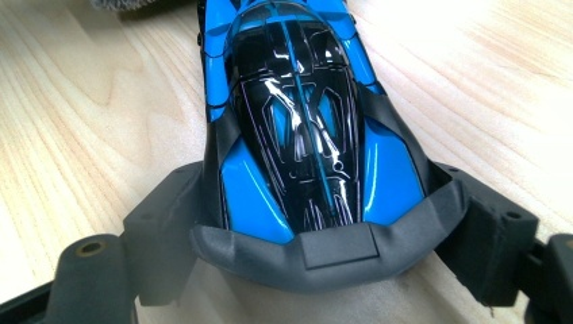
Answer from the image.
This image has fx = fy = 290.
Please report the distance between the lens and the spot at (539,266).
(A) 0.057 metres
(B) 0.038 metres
A
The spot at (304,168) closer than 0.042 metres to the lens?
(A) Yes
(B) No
B
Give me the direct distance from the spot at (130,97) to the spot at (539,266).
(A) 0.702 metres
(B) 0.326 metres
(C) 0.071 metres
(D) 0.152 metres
D
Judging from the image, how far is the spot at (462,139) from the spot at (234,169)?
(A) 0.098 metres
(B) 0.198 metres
A
